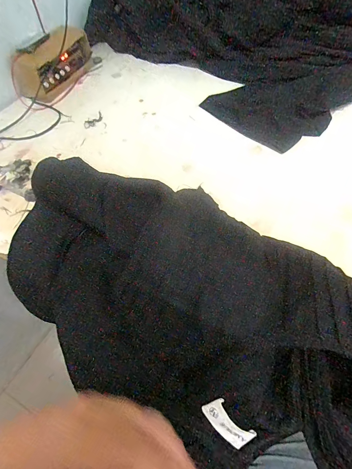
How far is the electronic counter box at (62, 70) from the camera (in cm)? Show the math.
Endpoints: (14, 87), (89, 44)
Physical span ≈ 19.5 cm
Apparent span = √((89 − 14)² + (87 − 44)²) = 86 px
Focal length ≈ 270 px
Distance from the camera = focal length × physical span ÷ apparent span = 270 × 19.5 ÷ 86 = 61.2 cm
